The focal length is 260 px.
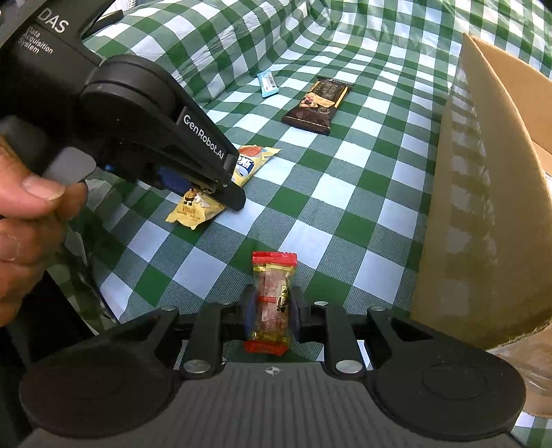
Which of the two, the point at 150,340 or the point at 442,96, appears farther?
the point at 442,96

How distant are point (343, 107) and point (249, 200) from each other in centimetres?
18.4

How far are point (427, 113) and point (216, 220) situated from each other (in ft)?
1.007

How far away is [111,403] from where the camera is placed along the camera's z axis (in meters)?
0.037

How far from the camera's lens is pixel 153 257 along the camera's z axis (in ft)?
0.635

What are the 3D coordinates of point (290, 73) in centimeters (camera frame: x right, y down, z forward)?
(2.5, -24.6, 35.0)

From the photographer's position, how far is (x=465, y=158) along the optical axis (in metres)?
0.137

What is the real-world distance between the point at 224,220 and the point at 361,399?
0.595 feet

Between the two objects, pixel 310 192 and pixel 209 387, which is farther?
pixel 310 192

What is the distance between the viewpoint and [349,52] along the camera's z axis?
39.4 centimetres

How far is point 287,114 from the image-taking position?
269mm

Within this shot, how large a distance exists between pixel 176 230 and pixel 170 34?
0.766ft

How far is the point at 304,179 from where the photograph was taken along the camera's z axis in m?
0.228

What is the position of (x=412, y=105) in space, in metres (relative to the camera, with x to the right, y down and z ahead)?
(0.191, -0.173, 0.289)

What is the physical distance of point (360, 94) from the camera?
0.306 meters

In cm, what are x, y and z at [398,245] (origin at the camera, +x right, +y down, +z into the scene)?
(9.8, 1.1, 18.6)

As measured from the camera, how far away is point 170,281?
184 mm

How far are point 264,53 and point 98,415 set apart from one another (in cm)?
46.9

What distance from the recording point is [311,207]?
8.27 inches

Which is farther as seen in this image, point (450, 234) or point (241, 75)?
point (241, 75)

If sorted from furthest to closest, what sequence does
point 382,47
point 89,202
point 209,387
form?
point 382,47 > point 89,202 > point 209,387

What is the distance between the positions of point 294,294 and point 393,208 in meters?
0.136

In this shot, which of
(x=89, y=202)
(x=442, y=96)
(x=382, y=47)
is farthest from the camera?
(x=382, y=47)
